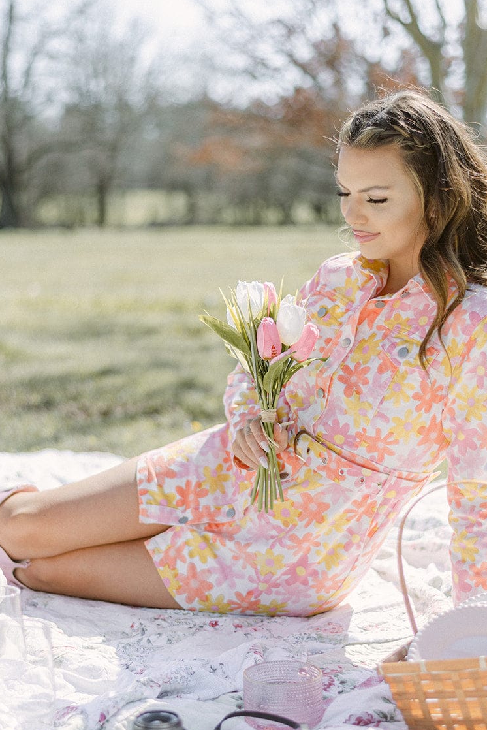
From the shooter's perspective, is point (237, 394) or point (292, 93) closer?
point (237, 394)

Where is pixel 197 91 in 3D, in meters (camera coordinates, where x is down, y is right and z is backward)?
(-7.72, -1.30, -28.94)

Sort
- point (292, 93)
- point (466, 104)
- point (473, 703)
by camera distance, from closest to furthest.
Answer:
point (473, 703)
point (466, 104)
point (292, 93)

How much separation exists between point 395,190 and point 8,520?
147 centimetres

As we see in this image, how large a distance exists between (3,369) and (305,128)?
8053 millimetres

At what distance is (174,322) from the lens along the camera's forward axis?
34.4ft

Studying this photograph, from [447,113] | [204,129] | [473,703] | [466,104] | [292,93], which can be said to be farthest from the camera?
[204,129]

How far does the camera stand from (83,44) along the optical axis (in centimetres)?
2903

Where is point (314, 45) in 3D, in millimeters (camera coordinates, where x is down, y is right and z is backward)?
(-3587, 796, -11497)

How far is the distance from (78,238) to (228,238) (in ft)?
12.7

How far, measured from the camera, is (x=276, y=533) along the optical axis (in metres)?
2.85

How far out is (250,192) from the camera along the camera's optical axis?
33.8 meters

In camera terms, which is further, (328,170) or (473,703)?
(328,170)

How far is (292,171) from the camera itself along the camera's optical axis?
108 feet

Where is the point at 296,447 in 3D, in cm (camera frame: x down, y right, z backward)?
(23, 15, -283)

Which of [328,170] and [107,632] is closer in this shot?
[107,632]

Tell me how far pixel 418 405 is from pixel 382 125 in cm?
74

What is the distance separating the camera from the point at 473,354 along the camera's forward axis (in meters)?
2.57

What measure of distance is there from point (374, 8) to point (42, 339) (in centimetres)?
438

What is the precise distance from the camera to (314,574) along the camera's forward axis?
2.89 meters

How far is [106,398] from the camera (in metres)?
6.94

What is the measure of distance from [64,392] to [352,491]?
4.67 meters

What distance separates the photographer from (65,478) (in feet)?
14.1
